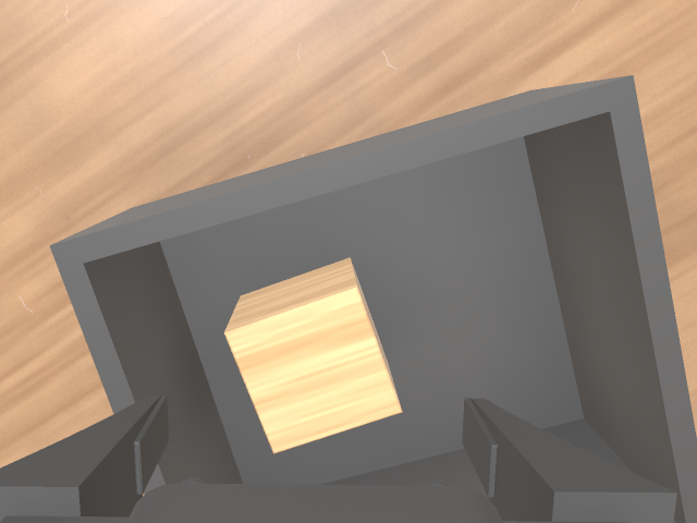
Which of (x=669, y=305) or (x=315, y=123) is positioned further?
(x=315, y=123)

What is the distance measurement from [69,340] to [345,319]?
10.9 cm

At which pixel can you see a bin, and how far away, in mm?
[443,283], 220 mm

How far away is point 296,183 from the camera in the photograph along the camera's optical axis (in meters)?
0.145

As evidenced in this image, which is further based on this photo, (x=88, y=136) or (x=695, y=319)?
(x=695, y=319)

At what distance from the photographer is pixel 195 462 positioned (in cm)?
18.7

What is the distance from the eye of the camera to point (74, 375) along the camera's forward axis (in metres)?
0.224

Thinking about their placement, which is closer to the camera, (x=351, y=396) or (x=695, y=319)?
(x=351, y=396)

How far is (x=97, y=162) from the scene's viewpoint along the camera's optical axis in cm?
20.8

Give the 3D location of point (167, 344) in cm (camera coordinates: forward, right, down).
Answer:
(19.1, -5.6, 2.6)

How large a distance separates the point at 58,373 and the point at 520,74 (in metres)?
0.191

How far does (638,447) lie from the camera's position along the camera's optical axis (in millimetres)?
187

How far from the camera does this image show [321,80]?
206mm

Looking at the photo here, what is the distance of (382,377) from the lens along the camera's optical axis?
183 mm

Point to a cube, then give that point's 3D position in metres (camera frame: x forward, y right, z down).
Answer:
[312, 356], at (0.181, -0.011, 0.027)

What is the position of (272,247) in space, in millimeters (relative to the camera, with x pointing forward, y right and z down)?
(214, -26, -5)

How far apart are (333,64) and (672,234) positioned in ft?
0.422

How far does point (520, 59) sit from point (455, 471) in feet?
0.459

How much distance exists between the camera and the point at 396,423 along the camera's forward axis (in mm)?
230
